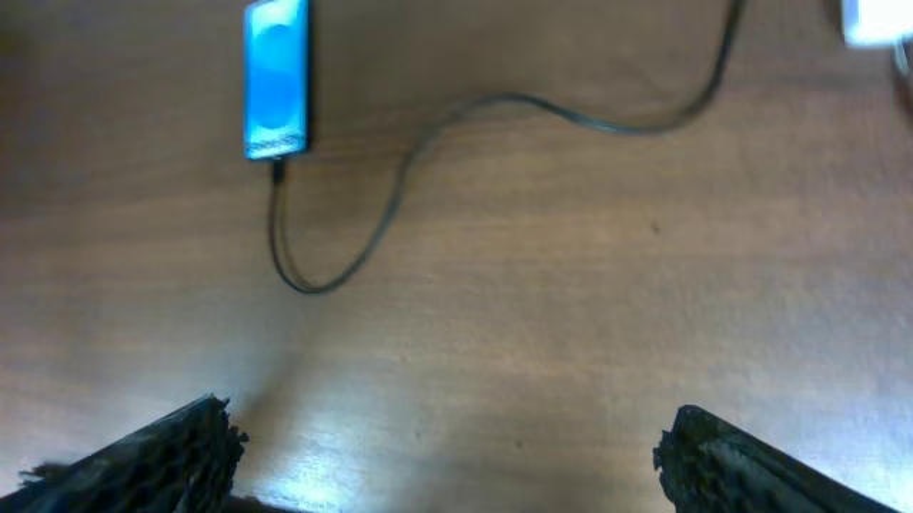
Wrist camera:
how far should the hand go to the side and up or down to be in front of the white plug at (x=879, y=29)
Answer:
Right: 9.5 inches, up: 3.1 inches
